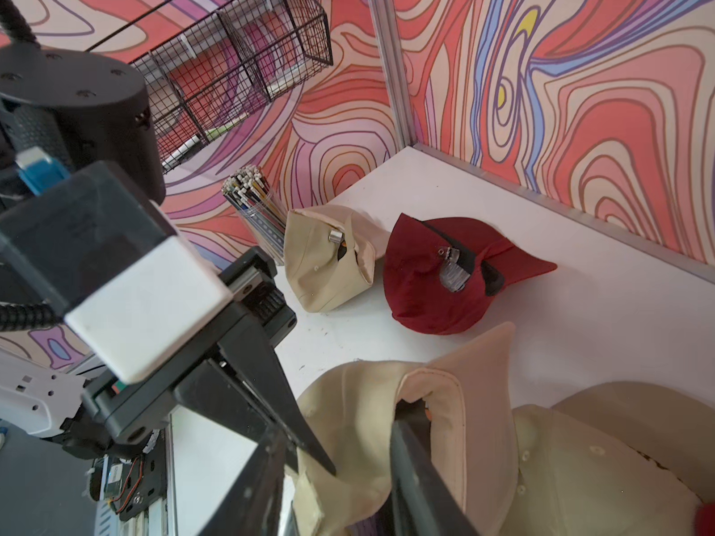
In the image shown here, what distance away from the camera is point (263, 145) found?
25.49 inches

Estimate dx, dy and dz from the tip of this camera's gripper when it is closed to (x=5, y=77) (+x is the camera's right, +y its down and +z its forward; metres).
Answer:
(-0.146, -0.127, 0.023)

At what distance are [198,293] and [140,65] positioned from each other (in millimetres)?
573

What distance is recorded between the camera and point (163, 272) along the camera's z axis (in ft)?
0.25

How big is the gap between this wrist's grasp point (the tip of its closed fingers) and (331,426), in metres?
0.07

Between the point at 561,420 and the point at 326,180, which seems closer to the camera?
the point at 561,420

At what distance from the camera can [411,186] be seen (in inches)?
26.36

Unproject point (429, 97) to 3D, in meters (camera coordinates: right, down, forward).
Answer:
(0.156, -0.352, 0.674)

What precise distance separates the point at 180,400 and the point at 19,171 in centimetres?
9.6

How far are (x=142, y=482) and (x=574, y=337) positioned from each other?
623 millimetres

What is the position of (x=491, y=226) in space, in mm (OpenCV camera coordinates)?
(224, -65, 522)

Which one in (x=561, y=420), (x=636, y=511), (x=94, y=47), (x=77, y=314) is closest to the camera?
(x=77, y=314)

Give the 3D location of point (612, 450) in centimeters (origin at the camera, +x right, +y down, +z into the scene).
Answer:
(19.1, 12.8, 23.9)

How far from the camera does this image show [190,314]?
0.08m

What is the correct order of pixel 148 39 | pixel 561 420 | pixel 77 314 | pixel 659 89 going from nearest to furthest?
pixel 77 314 → pixel 561 420 → pixel 659 89 → pixel 148 39

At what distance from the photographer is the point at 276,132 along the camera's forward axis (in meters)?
0.65

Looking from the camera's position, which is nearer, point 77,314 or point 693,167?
point 77,314

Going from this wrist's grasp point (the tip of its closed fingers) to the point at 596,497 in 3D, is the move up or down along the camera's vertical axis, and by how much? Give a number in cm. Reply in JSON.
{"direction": "down", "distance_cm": 10.0}

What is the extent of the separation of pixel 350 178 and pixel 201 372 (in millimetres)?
711

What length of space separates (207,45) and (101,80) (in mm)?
468

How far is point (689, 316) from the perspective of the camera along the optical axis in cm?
36.6

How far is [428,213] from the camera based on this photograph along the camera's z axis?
600 mm

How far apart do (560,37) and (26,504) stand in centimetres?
105.0

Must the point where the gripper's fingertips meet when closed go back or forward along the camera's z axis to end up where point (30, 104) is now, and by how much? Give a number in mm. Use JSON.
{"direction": "forward", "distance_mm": 19}

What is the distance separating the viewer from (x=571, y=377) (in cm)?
36.2

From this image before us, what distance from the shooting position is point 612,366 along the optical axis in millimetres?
357

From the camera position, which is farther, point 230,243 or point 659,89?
point 230,243
